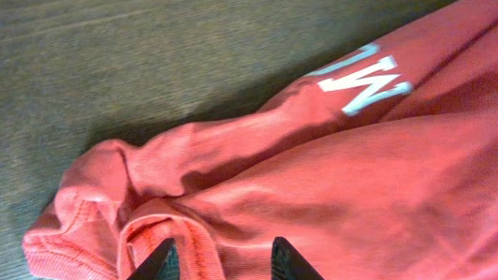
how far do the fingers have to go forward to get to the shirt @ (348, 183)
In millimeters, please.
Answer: 70 millimeters.
